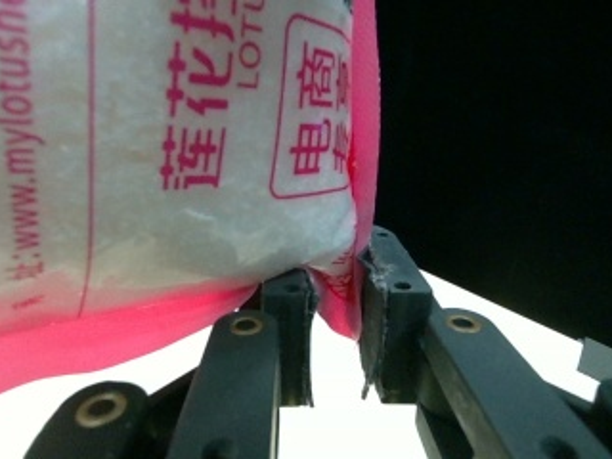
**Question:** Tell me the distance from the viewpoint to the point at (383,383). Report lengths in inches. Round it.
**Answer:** Approx. 3 in

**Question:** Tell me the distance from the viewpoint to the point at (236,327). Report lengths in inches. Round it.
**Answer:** Approx. 3 in

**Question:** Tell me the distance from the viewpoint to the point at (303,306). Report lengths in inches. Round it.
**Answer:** Approx. 3 in

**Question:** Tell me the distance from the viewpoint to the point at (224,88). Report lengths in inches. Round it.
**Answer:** Approx. 2 in

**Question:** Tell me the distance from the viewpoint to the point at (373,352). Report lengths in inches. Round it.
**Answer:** Approx. 3 in

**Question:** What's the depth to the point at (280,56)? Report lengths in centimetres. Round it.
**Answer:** Approx. 6 cm

